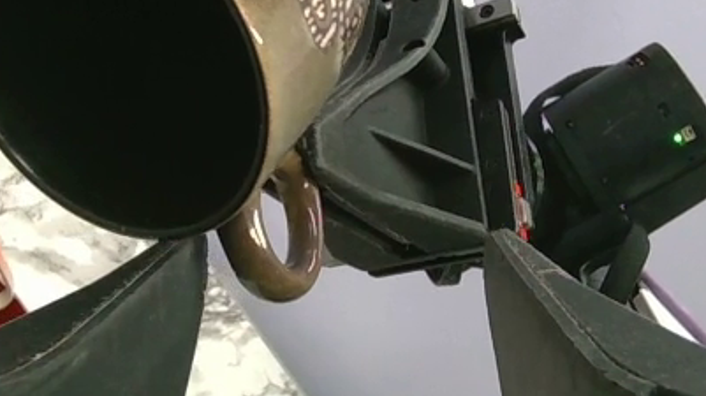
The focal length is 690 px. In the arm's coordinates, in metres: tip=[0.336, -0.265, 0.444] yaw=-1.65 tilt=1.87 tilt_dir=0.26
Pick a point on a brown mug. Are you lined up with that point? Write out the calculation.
Brown mug: pixel (104, 46)
Where the gripper would land if lowered vertically: (306, 277)
Error right in the picture ≈ -0.065 m
Error up in the picture ≈ 0.017 m
Picture right, in the arm's axes = (cos(yaw), sin(yaw)) = (cos(-1.65), sin(-1.65)) = (-0.079, -0.997)
Picture up, in the arm's axes = (-sin(yaw), cos(yaw)) = (0.997, -0.079)
Move = error right · picture right + error up · picture up = -0.065 · (-0.079, -0.997) + 0.017 · (0.997, -0.079) = (0.022, 0.063) m
New position = tip + move = (0.336, -0.265) + (0.022, 0.063) = (0.358, -0.202) m
Length of the move = √(0.022² + 0.063²) = 0.067 m
Lined up (within 0.02 m)? 0.067 ≥ 0.02, so no
